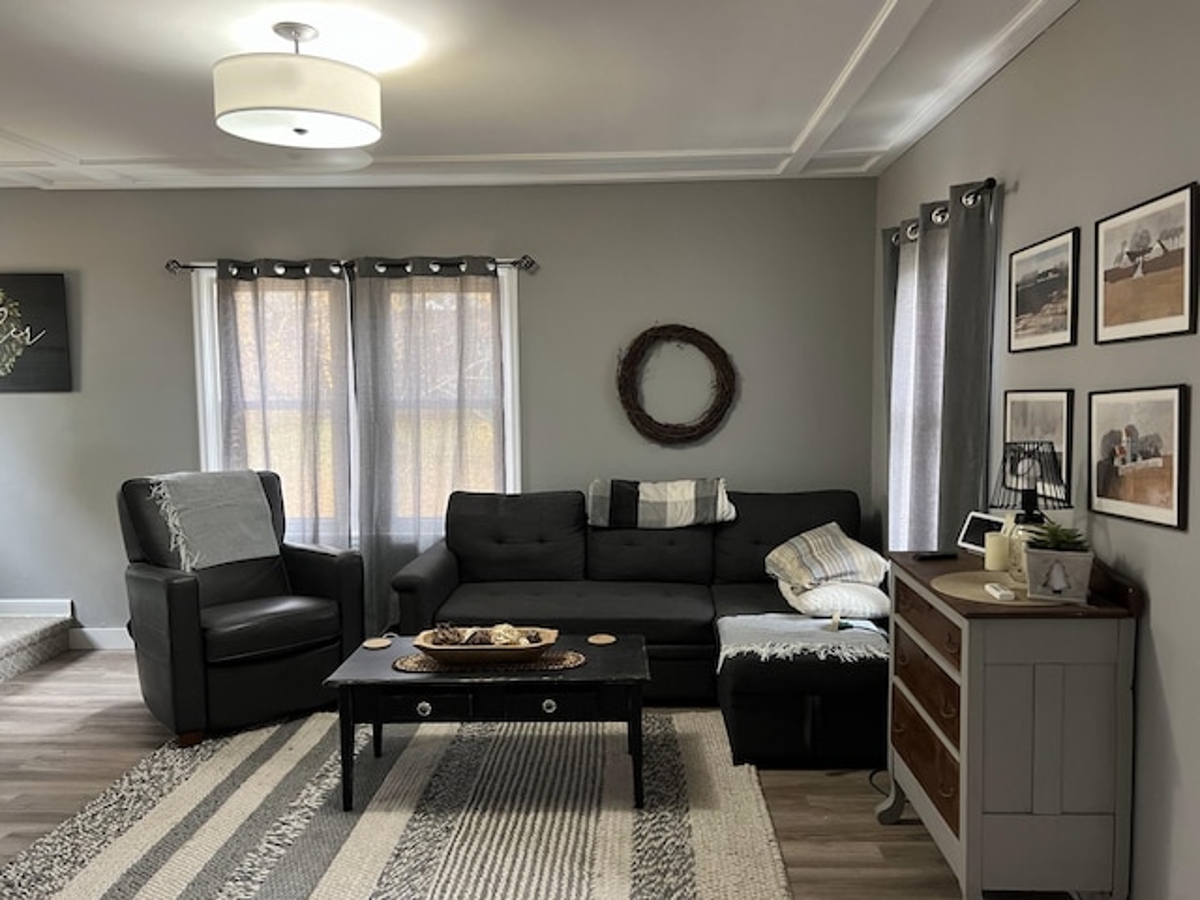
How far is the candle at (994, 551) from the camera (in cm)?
259.8
